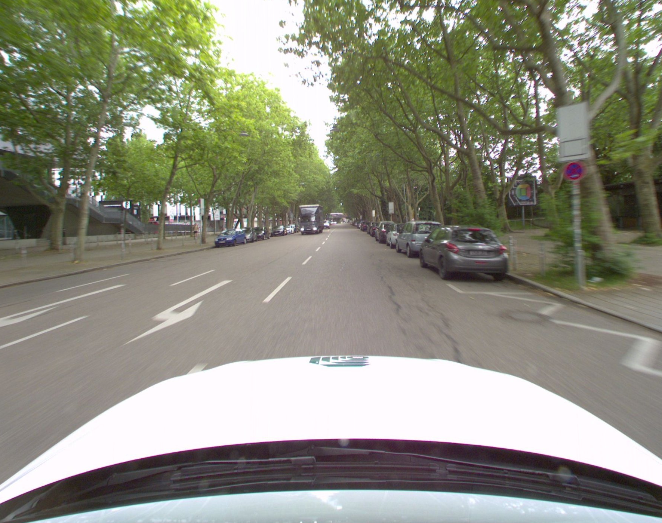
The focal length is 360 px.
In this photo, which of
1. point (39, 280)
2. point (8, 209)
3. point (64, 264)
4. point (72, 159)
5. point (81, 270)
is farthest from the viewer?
point (8, 209)

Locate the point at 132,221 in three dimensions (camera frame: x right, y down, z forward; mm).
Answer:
(-23612, -4804, 43033)

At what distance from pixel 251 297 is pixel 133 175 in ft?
95.8

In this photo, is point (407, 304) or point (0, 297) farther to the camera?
point (0, 297)

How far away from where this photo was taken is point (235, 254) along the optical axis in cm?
1927

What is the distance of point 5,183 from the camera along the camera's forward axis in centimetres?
2762

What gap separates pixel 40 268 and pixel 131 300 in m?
11.0

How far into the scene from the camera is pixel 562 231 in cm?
875

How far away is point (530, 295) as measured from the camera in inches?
302

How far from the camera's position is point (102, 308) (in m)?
7.03

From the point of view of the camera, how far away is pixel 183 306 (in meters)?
6.71

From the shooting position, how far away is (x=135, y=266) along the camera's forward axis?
16035 mm

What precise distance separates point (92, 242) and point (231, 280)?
3425cm

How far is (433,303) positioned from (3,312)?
26.9ft

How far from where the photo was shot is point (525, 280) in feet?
30.2

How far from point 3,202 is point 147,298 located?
33436 millimetres

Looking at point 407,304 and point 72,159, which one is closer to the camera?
point 407,304

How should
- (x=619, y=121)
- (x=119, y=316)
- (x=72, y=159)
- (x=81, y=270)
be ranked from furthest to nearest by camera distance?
(x=72, y=159)
(x=619, y=121)
(x=81, y=270)
(x=119, y=316)

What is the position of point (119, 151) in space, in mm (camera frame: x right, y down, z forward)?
(-15853, -8151, 26600)

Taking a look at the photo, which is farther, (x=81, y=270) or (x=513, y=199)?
(x=513, y=199)

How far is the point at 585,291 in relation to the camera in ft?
25.0

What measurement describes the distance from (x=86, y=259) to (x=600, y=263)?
21957mm

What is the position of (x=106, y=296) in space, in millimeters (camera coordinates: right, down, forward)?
(-5089, 741, 8420)
